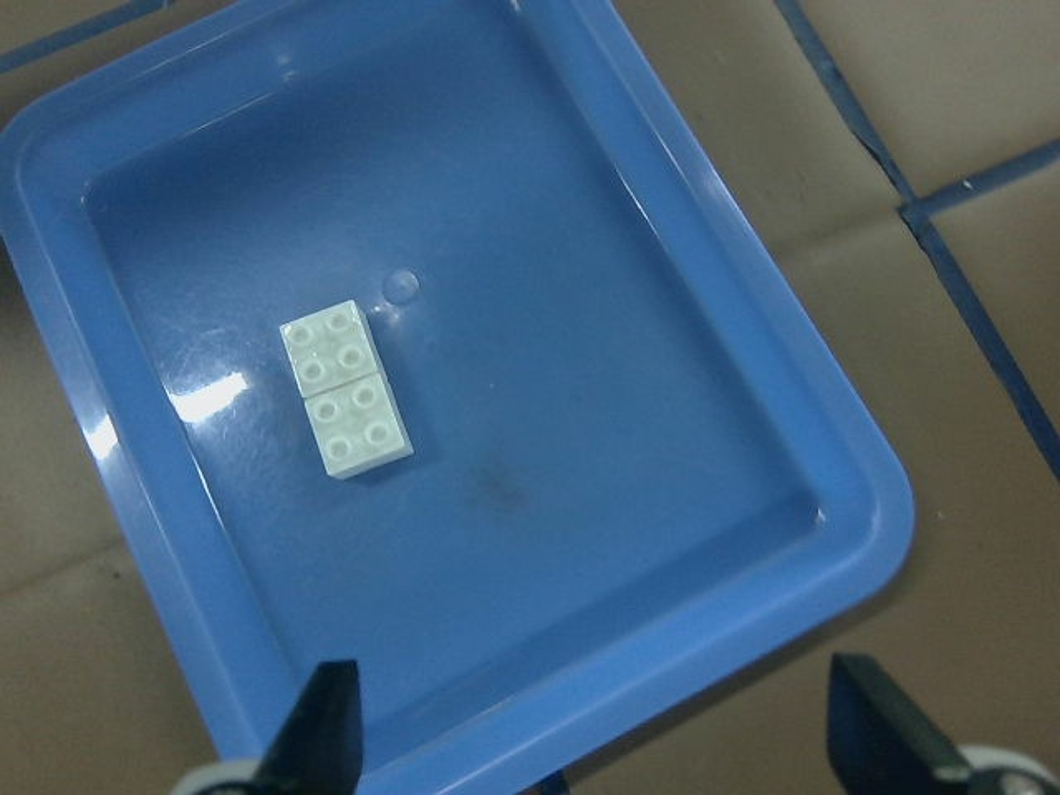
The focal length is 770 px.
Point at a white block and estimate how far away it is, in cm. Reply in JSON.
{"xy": [358, 429], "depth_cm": 30.2}
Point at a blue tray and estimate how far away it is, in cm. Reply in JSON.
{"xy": [650, 487], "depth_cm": 31.2}
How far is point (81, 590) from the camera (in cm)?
31.3
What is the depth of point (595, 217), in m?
0.335
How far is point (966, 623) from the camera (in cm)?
29.9
